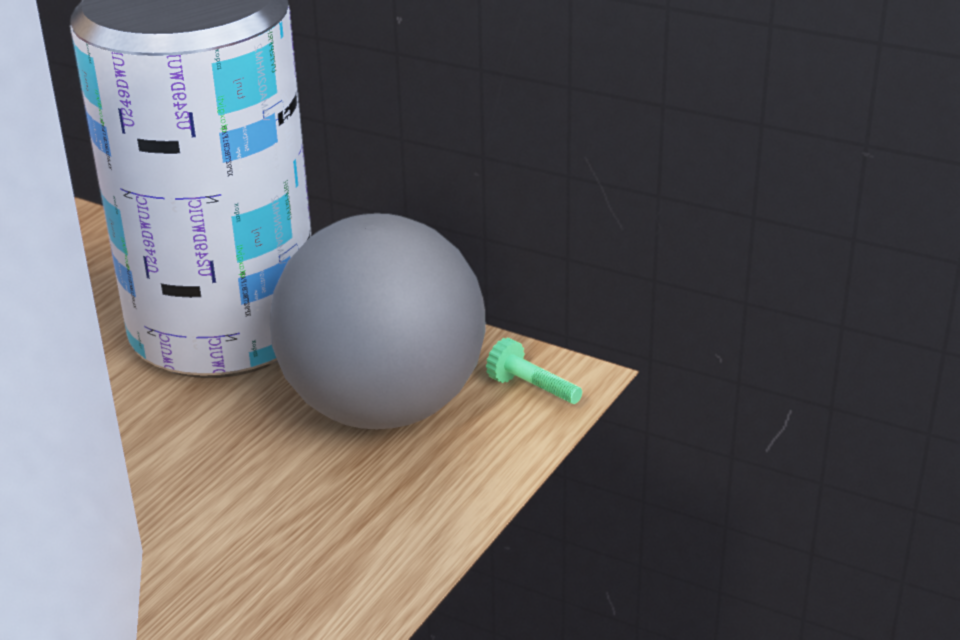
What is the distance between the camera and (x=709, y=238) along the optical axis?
63.0cm

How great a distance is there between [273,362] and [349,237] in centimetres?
7.6

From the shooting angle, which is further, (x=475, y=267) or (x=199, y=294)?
(x=475, y=267)

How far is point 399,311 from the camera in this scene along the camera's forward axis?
17.03 inches

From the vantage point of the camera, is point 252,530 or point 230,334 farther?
point 230,334

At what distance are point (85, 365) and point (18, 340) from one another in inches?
3.02

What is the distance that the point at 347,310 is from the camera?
1.418ft

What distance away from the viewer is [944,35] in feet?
1.769

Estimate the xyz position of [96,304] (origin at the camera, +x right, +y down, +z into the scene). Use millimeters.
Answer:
(-138, -6, 539)

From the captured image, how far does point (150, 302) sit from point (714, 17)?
0.806 feet

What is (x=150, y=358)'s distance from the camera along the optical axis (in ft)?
1.635

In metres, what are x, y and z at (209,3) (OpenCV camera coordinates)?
(-0.082, -0.096, 0.451)

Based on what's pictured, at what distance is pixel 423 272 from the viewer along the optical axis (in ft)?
1.439

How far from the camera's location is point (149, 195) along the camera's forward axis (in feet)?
1.504

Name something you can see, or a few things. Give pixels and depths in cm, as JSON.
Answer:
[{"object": "can", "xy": [195, 171], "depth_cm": 45.2}]

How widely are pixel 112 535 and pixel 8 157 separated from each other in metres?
0.121

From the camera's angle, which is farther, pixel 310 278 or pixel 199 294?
pixel 199 294

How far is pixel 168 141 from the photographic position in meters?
0.446
